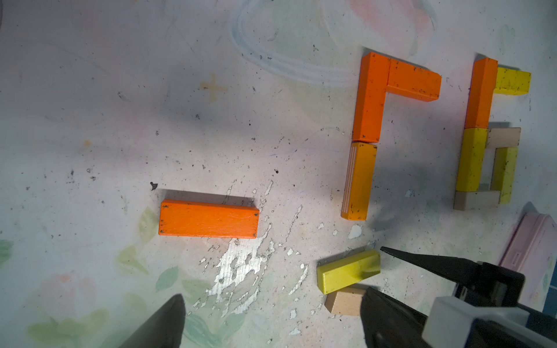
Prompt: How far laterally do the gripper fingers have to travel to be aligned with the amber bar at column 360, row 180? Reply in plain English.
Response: It's 4.1 inches right.

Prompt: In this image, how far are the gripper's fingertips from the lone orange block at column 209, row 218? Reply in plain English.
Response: Distance is 4.3 inches.

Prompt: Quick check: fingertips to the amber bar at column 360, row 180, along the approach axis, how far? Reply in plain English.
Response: Still 5.8 inches.

